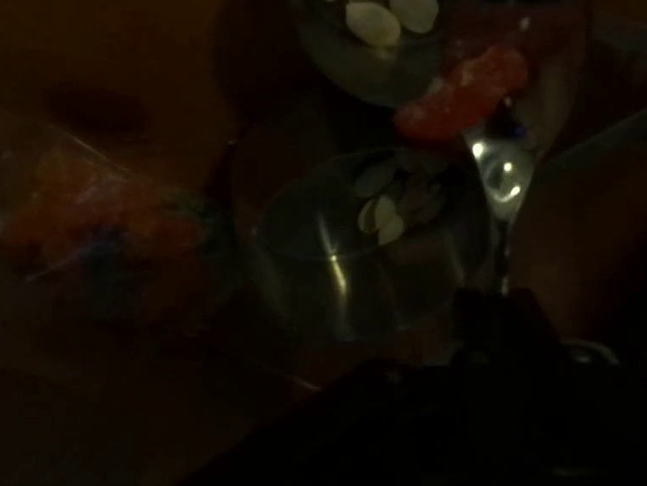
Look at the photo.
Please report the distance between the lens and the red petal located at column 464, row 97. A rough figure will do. about 13 cm
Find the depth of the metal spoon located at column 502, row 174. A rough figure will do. about 14 cm
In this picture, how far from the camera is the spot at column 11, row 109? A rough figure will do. about 20 cm
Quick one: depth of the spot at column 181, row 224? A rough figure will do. about 23 cm
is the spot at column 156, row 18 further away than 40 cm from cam no
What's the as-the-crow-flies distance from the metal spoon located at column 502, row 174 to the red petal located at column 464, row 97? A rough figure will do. about 2 cm
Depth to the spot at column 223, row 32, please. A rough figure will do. about 19 cm
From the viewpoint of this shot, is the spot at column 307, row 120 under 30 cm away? yes
